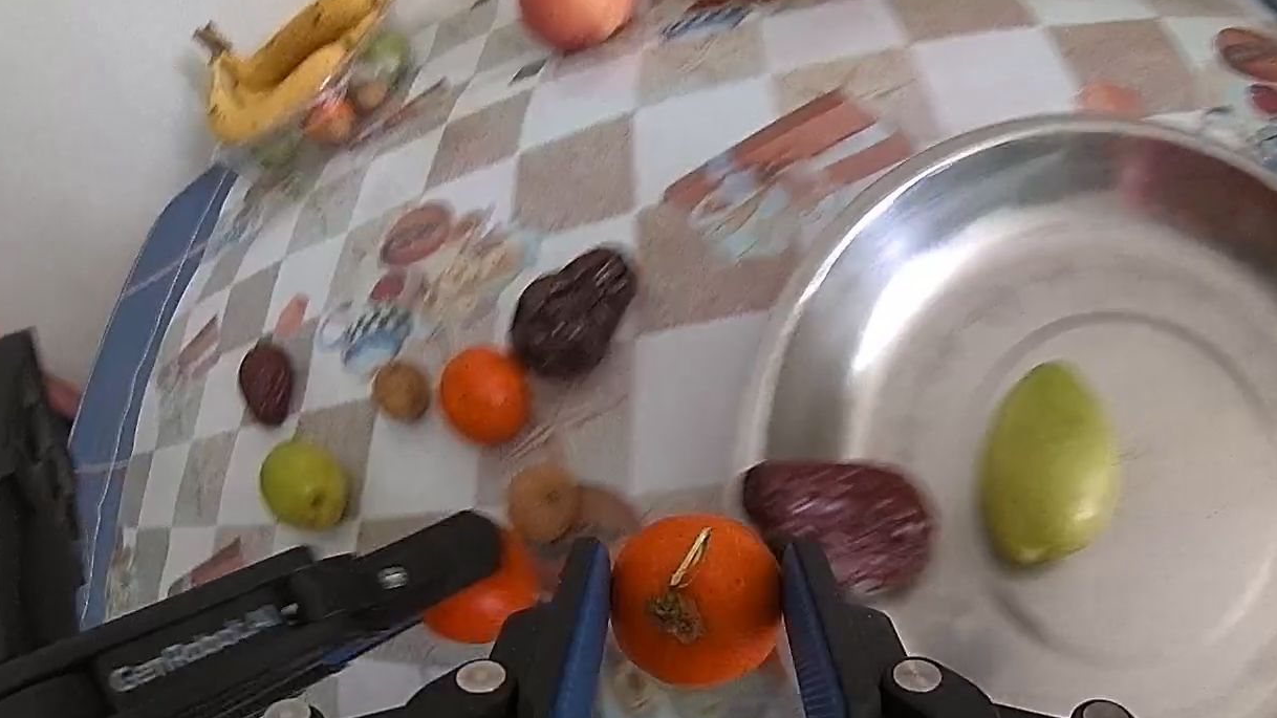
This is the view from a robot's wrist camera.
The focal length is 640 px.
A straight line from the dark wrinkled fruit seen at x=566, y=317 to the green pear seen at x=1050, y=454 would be 16 centimeters long.
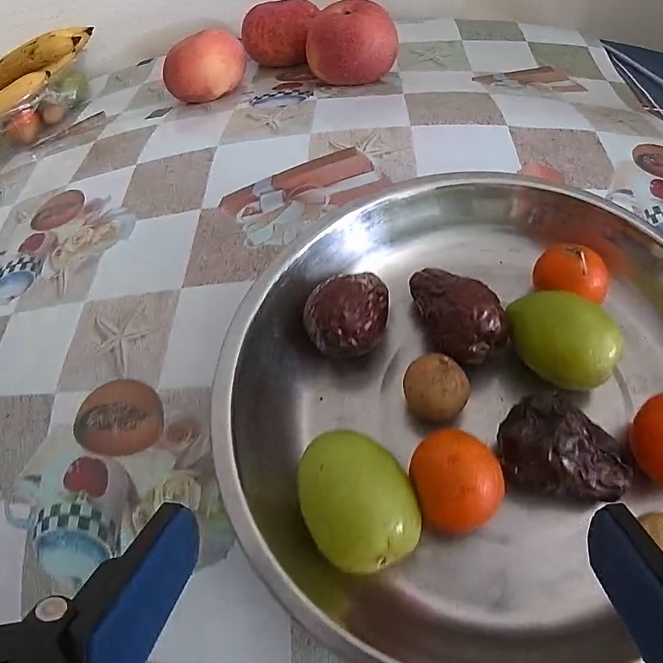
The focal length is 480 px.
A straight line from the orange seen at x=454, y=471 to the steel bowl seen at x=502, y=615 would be 6 centimeters long.
